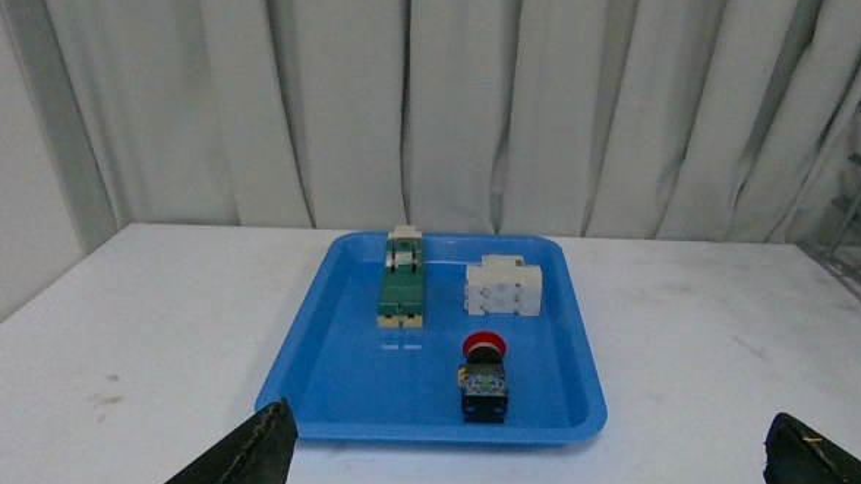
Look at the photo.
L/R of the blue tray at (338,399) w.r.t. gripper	Left
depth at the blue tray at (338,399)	48.3cm
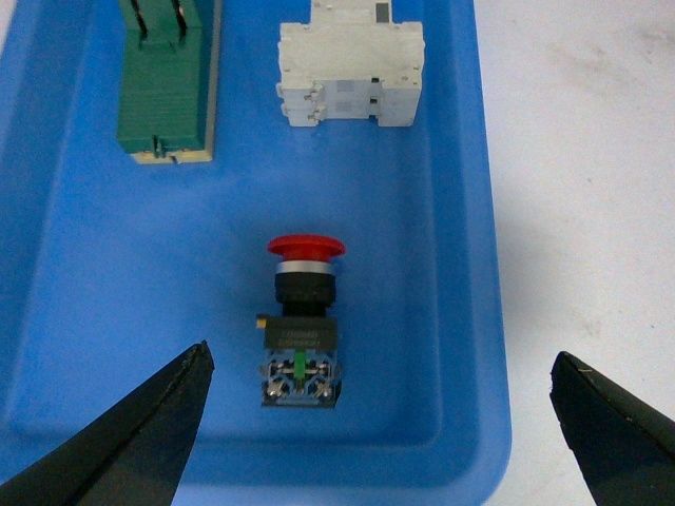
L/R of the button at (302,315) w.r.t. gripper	Left
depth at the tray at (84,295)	22.3cm
